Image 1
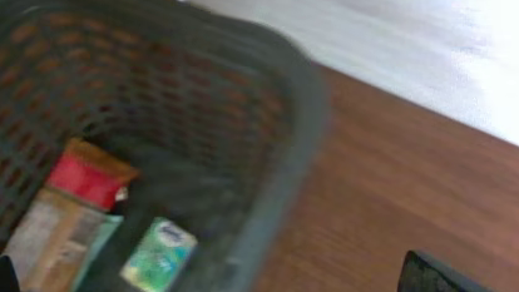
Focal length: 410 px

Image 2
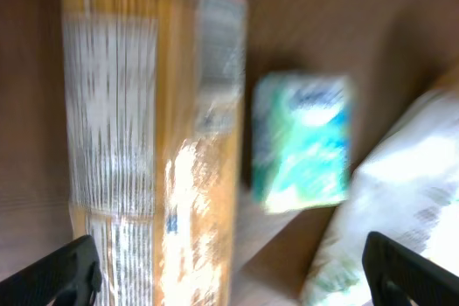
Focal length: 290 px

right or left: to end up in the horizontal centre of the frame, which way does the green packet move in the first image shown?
Right

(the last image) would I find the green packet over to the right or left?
Right

